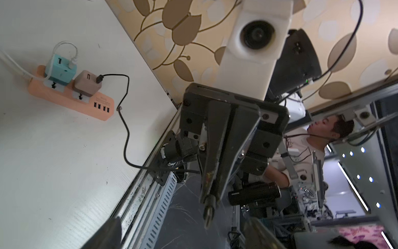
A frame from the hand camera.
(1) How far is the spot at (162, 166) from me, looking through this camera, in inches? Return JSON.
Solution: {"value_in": 20.3}
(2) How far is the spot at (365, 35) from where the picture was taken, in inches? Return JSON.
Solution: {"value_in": 22.7}
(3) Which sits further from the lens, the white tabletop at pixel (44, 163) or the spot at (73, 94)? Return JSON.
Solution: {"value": "spot at (73, 94)"}
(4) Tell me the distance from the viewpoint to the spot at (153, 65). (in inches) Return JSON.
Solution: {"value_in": 29.4}
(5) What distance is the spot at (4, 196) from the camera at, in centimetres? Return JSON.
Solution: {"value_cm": 22.1}
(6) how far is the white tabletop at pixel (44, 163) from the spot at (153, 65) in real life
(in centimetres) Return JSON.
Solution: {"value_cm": 56.7}
